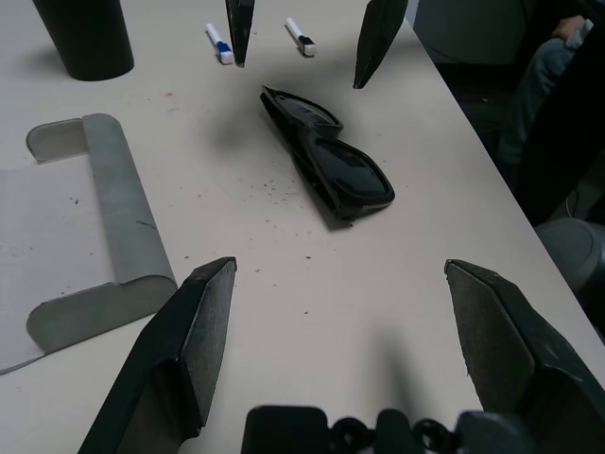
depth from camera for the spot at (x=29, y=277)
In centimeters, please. 17.6 centimeters.
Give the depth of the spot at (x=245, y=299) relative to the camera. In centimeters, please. 17.1 centimeters.
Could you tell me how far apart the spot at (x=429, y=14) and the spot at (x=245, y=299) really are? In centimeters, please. 188.7 centimeters.
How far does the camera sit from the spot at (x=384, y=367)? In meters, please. 0.148 meters.
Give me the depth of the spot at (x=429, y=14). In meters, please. 1.660 meters.
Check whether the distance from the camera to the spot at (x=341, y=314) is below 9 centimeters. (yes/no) No.
